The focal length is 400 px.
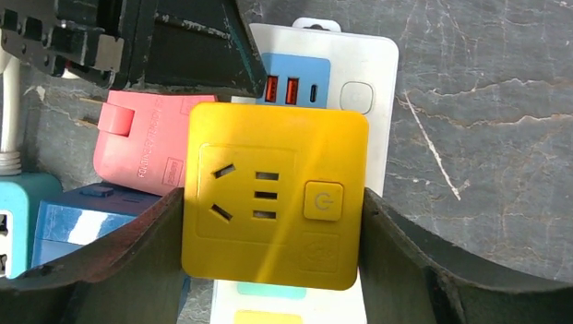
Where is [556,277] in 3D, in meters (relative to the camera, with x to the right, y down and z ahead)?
(0.156, 0.066, 0.234)

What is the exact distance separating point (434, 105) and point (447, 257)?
15.6 centimetres

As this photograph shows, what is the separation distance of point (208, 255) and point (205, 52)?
0.074 m

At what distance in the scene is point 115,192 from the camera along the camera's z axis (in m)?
0.199

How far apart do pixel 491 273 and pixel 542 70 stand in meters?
0.199

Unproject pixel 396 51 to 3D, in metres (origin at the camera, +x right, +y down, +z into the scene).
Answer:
(0.053, -0.053, 0.191)

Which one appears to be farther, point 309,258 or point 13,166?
point 13,166

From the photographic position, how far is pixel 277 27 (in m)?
0.188

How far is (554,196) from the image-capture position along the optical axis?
231 mm

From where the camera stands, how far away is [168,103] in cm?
20.1

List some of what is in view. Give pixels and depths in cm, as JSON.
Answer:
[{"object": "dark blue adapter", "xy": [82, 214], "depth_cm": 16.2}, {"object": "yellow cube plug", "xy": [256, 159], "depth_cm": 12.7}, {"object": "white power strip", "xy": [368, 66], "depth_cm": 19.0}, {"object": "pink adapter", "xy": [142, 145], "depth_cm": 20.2}]

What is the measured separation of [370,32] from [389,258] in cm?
15.3

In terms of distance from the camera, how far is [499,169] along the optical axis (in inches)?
8.99

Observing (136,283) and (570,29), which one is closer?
(136,283)

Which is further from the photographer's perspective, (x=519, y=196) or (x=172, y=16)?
(x=519, y=196)

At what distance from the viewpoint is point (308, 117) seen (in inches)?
4.97

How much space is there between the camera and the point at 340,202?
0.126m

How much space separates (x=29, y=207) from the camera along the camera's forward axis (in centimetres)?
18.9
